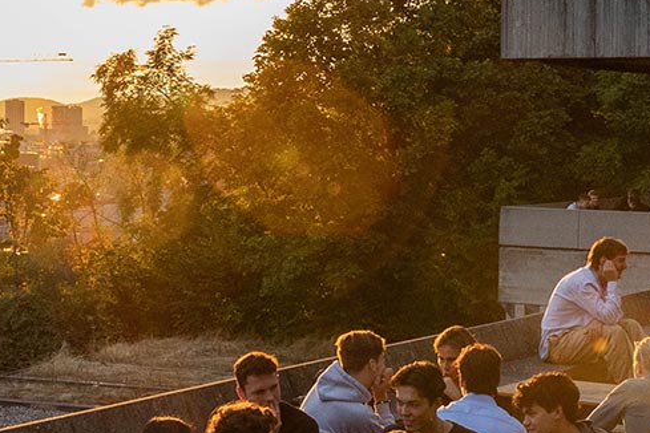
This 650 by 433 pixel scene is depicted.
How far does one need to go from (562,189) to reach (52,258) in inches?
1140

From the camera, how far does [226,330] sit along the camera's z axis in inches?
2510

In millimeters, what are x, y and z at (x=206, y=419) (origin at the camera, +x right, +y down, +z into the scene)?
(-920, 1580, 11417)

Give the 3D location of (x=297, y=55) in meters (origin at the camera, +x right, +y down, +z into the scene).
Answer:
(-1.02, -6.06, 55.89)

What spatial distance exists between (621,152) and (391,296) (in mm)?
10871

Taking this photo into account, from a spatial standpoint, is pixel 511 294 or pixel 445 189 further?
pixel 445 189

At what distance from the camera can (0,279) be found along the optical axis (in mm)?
70206

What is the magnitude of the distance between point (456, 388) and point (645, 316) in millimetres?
10348

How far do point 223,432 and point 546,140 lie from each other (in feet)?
154

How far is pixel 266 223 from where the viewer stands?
58139mm

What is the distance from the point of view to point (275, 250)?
188 ft

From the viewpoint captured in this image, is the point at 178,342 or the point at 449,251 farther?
the point at 178,342

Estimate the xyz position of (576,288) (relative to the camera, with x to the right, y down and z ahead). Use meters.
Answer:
(2.24, 0.64, 12.91)

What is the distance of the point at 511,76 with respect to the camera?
5260cm

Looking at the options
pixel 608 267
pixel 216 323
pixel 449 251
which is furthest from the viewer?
pixel 216 323

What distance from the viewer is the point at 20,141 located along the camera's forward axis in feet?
249

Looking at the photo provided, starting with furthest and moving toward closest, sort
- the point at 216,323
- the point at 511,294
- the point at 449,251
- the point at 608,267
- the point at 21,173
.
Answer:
the point at 21,173 → the point at 216,323 → the point at 449,251 → the point at 511,294 → the point at 608,267

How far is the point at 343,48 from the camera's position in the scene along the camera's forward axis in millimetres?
55757

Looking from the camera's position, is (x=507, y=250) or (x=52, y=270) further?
(x=52, y=270)

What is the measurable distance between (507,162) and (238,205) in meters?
12.7

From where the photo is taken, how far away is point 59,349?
222 ft

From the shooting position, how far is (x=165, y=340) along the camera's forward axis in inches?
2597

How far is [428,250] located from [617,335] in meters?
41.1
